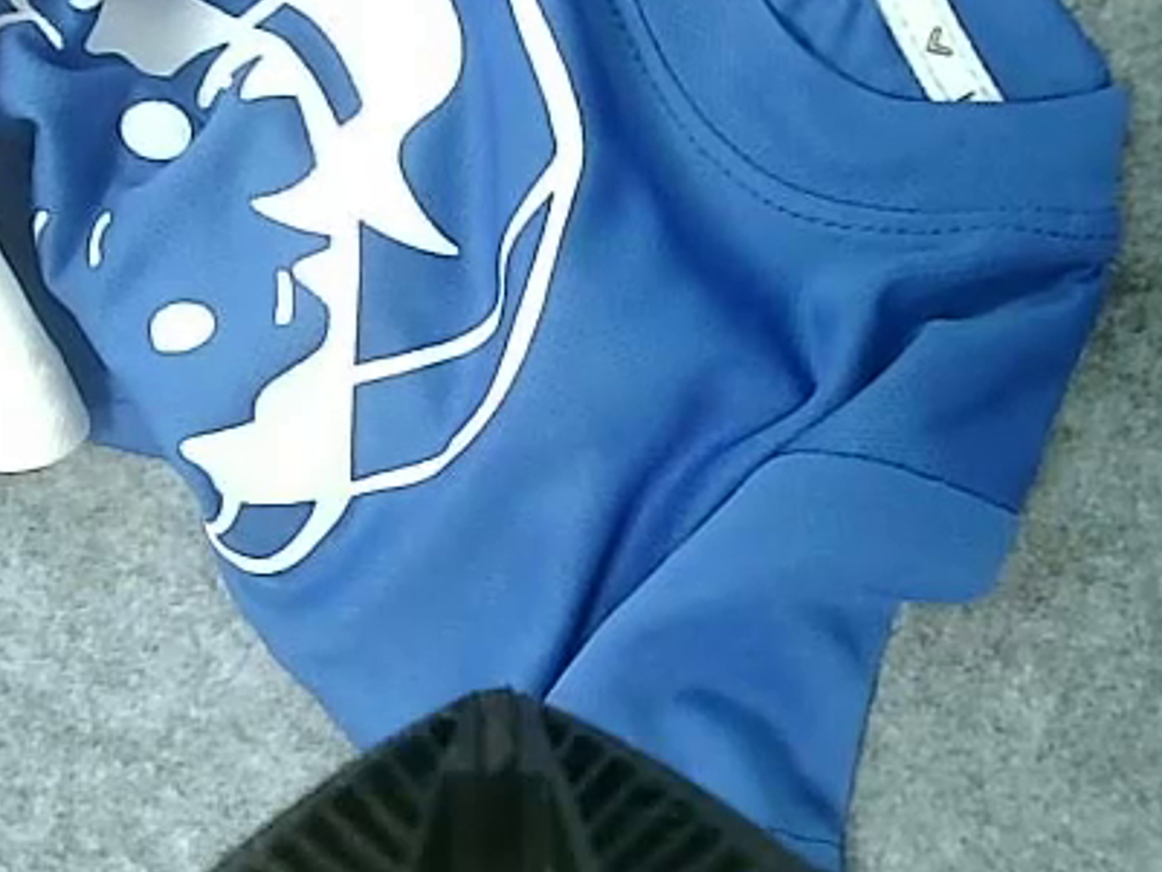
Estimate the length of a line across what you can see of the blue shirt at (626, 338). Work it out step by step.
Physical size ≈ 18.0 cm
Opposite edges: (59, 338), (1085, 338)
Apparent size = 1085 - 59 = 1026 px
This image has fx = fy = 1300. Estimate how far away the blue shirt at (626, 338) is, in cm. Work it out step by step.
Distance from the camera = focal length * physical size / apparent size = 1300 * 18.0 / 1026 = 22.8 cm
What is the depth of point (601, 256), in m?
0.215
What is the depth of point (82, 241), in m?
0.226
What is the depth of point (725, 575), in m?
0.218
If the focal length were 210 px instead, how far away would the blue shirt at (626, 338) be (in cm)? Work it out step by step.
Distance from the camera = focal length * physical size / apparent size = 210 * 18.0 / 1026 = 3.7 cm
